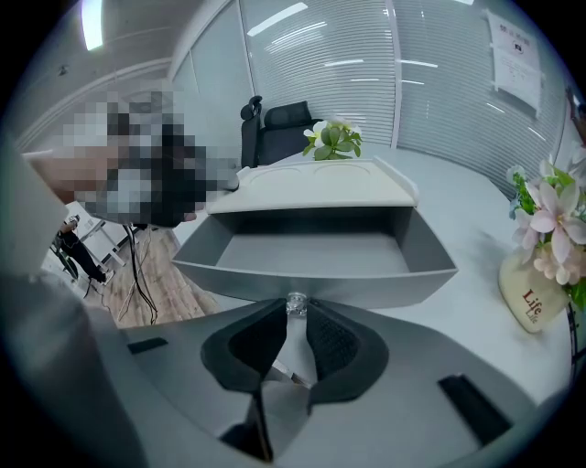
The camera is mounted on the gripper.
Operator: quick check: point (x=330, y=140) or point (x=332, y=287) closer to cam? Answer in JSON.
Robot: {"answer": "point (x=332, y=287)"}
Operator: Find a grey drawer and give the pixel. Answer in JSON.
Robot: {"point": [311, 251]}
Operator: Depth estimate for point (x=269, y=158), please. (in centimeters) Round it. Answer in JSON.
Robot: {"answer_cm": 94}
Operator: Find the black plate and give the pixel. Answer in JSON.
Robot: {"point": null}
